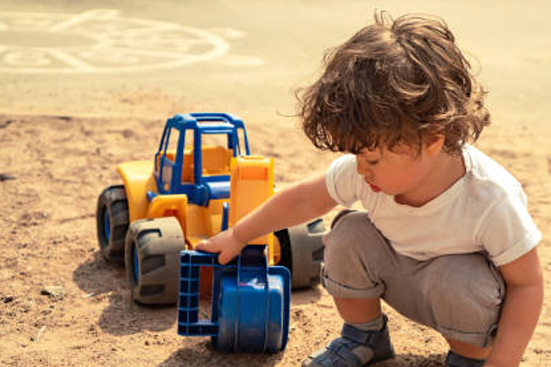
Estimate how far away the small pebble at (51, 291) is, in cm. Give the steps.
Edges: (40, 290), (64, 292)
Physical span ≈ 8.2 cm
Apparent span = √((64 − 40)² + (292 − 290)²) = 24 px
Focal length ≈ 880 px
Depth = focal length × physical span ÷ apparent span = 880 × 8.2 ÷ 24 = 300.7 cm
